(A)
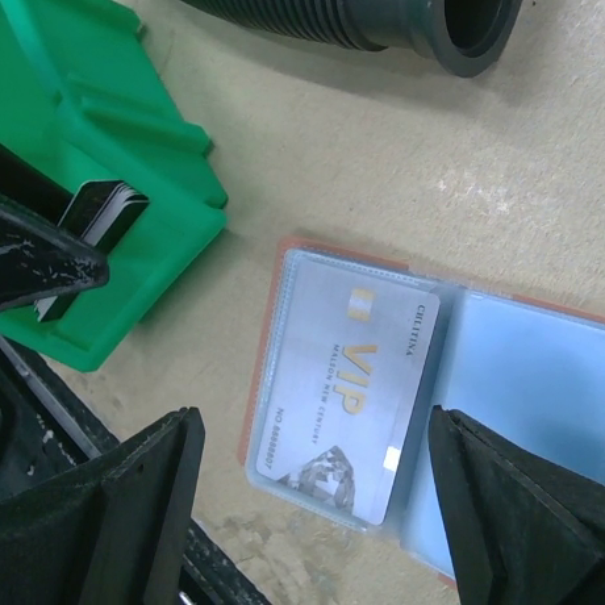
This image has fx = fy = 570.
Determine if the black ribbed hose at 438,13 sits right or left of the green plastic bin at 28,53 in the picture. right
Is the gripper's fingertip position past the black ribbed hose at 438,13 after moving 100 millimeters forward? yep
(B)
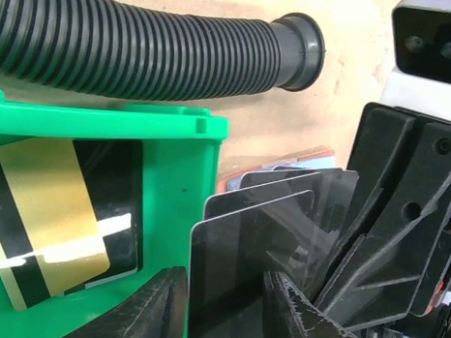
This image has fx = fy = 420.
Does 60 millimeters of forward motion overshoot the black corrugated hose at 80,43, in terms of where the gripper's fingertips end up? nope
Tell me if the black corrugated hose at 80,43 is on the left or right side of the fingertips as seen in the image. left
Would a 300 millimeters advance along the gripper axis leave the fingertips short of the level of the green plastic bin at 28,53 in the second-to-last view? nope
